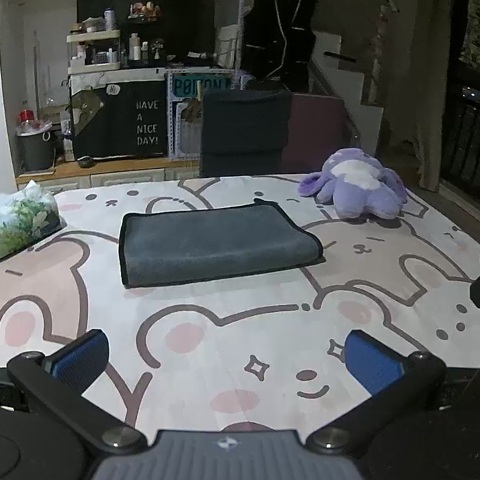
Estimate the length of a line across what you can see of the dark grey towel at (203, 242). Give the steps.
Real size ≈ 30.2 cm
Endpoints: (119, 252), (305, 231)
Size in the image = √((305 − 119)² + (252 − 231)²) = 187 px
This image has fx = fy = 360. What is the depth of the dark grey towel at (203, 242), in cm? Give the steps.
Distance from the camera = focal length × real size ÷ size in the image = 360 × 30.2 ÷ 187 = 58.1 cm
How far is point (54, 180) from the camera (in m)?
2.09
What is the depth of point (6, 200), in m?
0.52
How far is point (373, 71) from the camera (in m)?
2.23
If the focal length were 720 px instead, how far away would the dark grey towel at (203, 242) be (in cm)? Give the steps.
Distance from the camera = focal length × real size ÷ size in the image = 720 × 30.2 ÷ 187 = 116.3 cm
